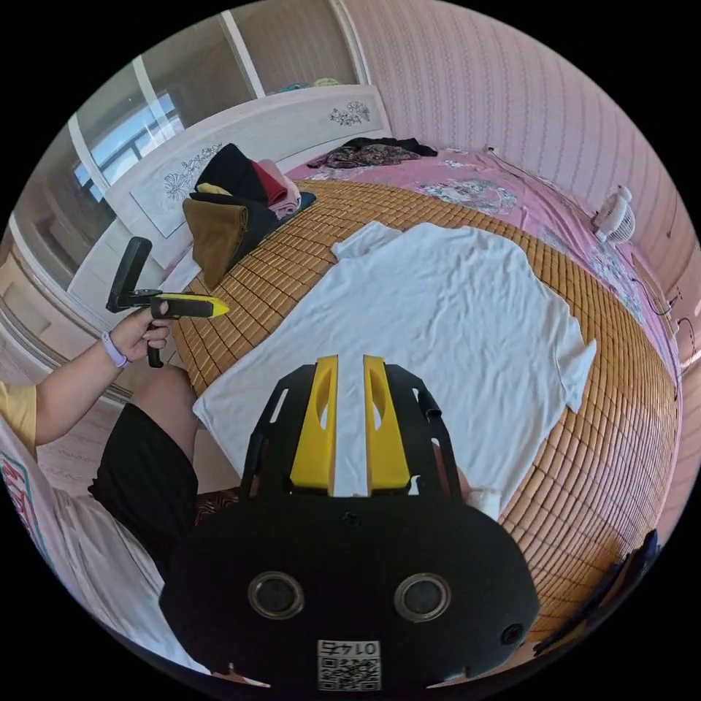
Operator: Along the viewing direction, how far away is the surface at <355, 307>?
Robot: Approximately 13.0 inches.
Operator: Check whether the distance from the camera to the surface at <270, 342> is below 10 inches. Reply YES or NO.
Robot: NO.
Operator: Estimate the distance that separates the surface at <426, 331> and the surface at <355, 307>.
Robot: Approximately 4.8 inches.
Operator: whats closer to the camera the surface at <426, 331> or the surface at <353, 186>
Robot: The surface at <426, 331>.
